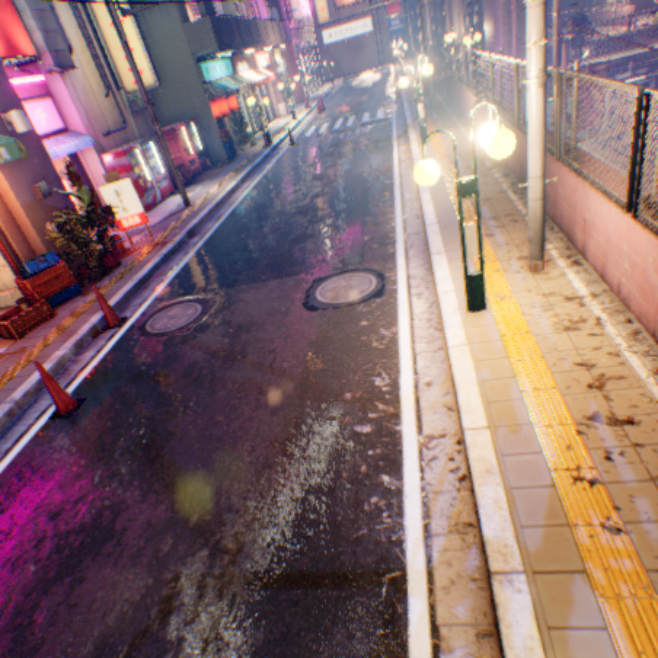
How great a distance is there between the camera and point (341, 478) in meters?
4.43

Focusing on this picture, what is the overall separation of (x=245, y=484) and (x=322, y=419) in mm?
1095

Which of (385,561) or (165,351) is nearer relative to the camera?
(385,561)

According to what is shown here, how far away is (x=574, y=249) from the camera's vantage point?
6694mm

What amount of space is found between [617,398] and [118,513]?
4.94m

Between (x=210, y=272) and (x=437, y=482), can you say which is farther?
(x=210, y=272)

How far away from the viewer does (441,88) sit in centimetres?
2508

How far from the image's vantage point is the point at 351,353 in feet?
20.4

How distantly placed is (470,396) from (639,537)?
1822mm

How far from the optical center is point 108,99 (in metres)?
16.3

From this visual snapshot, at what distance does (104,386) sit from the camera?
6.99 meters

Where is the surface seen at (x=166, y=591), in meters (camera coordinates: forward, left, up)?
(3.81, 1.36, -2.20)

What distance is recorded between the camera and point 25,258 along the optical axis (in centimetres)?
997

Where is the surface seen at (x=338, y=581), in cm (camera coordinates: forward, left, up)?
(356, -7, -196)

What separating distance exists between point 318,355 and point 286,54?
3893cm

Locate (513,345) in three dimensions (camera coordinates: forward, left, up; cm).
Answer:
(521, -204, -19)

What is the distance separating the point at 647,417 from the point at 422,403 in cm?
198

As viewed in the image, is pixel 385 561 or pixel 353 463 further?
pixel 353 463

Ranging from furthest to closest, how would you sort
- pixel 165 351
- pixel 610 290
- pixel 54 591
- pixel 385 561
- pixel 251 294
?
1. pixel 251 294
2. pixel 165 351
3. pixel 610 290
4. pixel 54 591
5. pixel 385 561

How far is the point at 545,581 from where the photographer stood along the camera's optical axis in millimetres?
3033

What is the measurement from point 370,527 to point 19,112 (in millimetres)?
10682

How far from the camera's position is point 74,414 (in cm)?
651

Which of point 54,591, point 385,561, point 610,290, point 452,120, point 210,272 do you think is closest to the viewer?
point 385,561
